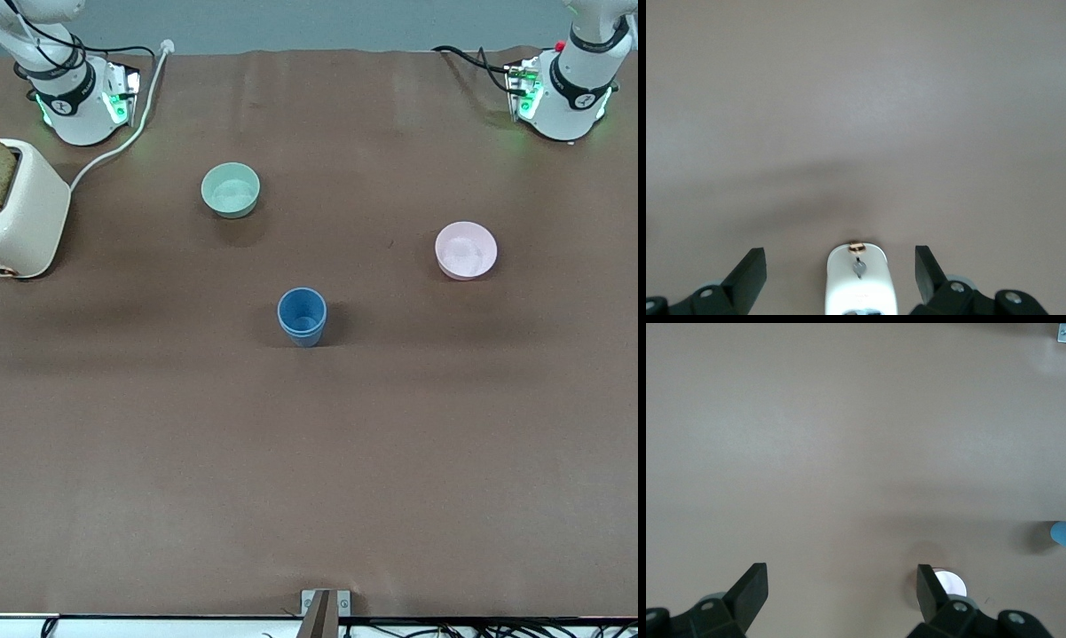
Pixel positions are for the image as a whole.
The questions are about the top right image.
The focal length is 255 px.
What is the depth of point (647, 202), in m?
0.573
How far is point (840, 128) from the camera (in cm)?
56.9
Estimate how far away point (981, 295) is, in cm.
10.8
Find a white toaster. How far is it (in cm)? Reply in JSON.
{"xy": [860, 282], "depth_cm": 44.6}
